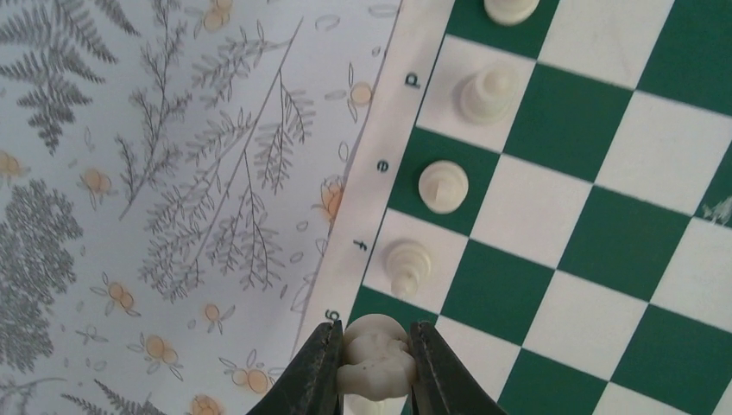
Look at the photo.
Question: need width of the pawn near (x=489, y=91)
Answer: 1.9 centimetres

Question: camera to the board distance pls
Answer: 15.3 centimetres

